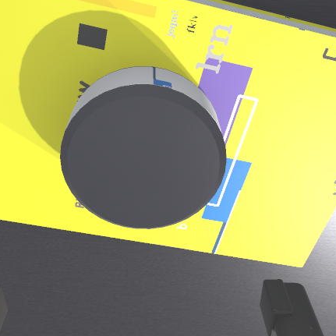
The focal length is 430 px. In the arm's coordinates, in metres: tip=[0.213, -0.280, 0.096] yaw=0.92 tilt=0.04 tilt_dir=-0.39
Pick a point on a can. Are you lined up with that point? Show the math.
Can: at (143, 148)
Where the gripper would land: (139, 167)
Offset right in the image ~ 0.002 m
Offset up in the image ~ 0.010 m
Image right, in the arm's axes = (cos(yaw), sin(yaw)) = (cos(0.92), sin(0.92)) = (0.606, 0.796)
Image up, in the arm's axes = (-sin(yaw), cos(yaw)) = (-0.796, 0.606)
Move = offset right * image right + offset up * image up = 0.002 * (0.606, 0.796) + 0.010 * (-0.796, 0.606) = (-0.007, 0.008) m
Goal = tip + move = (0.213, -0.280) + (-0.007, 0.008) = (0.206, -0.272) m
Length of the move = sqrt((-0.007)**2 + 0.008**2) = 0.011 m
Lined up (within 0.02 m)? 0.011 < 0.02, so yes
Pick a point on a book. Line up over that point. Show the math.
Book: at (242, 64)
Where the gripper would land: (139, 167)
Offset right in the image ~ 0.055 m
Offset up in the image ~ 0.040 m
Image right, in the arm's axes = (cos(yaw), sin(yaw)) = (cos(0.92), sin(0.92)) = (0.606, 0.796)
Image up, in the arm's axes = (-sin(yaw), cos(yaw)) = (-0.796, 0.606)
Move = offset right * image right + offset up * image up = 0.055 * (0.606, 0.796) + 0.040 * (-0.796, 0.606) = (0.001, 0.068) m
Goal = tip + move = (0.213, -0.280) + (0.001, 0.068) = (0.214, -0.212) m
Length of the move = sqrt(0.001**2 + 0.068**2) = 0.068 m
Already lined up (within 0.02 m)? 0.068 >= 0.02, so no
